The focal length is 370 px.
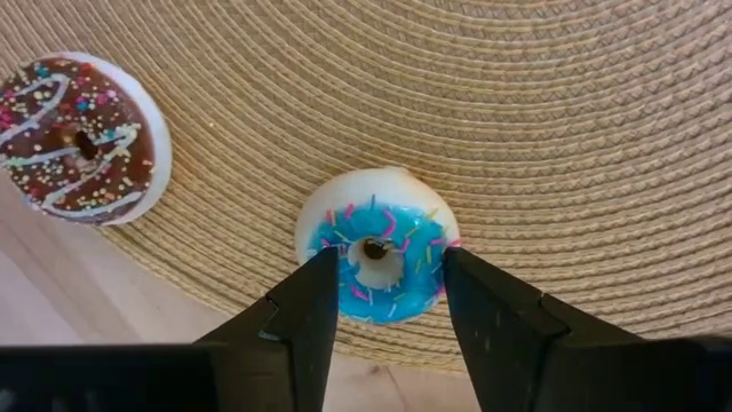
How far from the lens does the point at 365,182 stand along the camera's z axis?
10.3 centimetres

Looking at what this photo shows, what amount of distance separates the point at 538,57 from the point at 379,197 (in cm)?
5.5

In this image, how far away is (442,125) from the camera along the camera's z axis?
0.104 metres

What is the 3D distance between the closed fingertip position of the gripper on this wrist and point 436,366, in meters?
0.051

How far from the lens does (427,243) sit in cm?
10.0

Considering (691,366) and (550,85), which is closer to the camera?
(691,366)

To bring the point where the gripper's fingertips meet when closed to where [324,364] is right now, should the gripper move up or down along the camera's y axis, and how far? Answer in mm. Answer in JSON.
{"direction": "down", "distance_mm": 17}

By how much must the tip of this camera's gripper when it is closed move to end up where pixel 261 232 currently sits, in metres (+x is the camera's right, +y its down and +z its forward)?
(-0.044, -0.009, 0.013)

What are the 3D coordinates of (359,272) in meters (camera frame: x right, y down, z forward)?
(-0.001, 0.019, 0.107)

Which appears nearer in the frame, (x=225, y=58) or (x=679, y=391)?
(x=679, y=391)

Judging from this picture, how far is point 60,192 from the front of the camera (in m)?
0.103

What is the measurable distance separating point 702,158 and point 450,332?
8.9cm

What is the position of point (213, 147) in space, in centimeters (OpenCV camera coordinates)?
(-4.6, -1.8, 11.3)

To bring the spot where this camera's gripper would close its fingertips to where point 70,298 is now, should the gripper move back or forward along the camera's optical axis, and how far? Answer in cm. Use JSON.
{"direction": "forward", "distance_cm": 3.8}

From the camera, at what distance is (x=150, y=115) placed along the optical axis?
0.331 ft

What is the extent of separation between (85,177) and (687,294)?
0.597ft

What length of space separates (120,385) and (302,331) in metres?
0.031

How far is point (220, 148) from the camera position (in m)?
0.114

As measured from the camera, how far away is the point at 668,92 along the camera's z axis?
9.5 centimetres

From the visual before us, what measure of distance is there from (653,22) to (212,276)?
14.8 centimetres

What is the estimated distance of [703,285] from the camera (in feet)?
0.370

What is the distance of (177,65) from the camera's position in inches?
4.17

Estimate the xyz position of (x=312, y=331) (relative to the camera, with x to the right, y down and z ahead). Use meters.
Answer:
(-0.010, 0.024, 0.071)

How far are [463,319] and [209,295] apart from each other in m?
0.092

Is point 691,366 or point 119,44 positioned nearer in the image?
point 691,366
